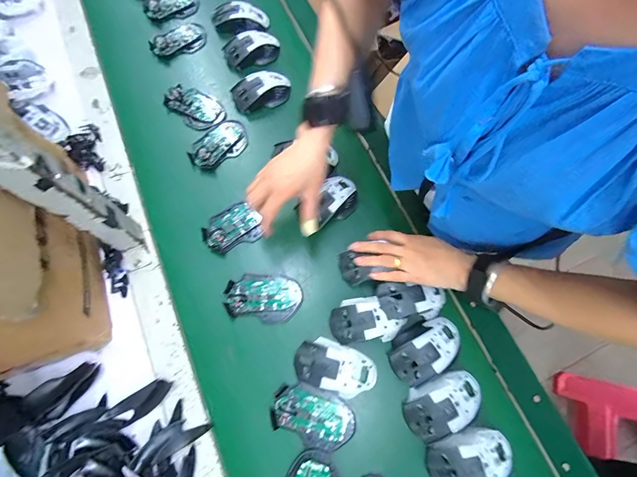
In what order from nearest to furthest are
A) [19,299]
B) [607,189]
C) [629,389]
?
[607,189]
[19,299]
[629,389]

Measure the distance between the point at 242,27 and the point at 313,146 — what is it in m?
0.415

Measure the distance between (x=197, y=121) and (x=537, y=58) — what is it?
0.550 meters

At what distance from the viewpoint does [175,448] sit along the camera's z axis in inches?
16.56

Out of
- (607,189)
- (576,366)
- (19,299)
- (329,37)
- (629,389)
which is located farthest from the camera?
(576,366)

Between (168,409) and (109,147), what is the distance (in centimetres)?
44.6

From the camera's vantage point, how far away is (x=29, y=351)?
375mm

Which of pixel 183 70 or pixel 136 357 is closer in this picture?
pixel 136 357

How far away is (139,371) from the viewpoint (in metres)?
0.453

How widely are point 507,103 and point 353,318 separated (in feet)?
1.083

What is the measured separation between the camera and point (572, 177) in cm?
22.1

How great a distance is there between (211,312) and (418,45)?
1.404 ft

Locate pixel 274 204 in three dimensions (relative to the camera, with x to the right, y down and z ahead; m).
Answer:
(-0.058, -0.044, 0.419)

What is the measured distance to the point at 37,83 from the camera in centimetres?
59.6

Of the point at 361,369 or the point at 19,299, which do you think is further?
the point at 361,369

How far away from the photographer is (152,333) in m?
0.472

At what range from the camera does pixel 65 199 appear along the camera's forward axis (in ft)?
1.154

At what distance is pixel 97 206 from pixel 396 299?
1.354 feet

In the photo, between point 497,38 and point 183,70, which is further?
point 183,70

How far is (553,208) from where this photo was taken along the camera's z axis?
9.76 inches

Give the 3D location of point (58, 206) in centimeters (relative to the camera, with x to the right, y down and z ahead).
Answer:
(-29.1, -3.5, 35.6)

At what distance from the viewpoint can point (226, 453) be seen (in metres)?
0.426

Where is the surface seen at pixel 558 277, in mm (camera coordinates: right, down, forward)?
(274, 44, 365)
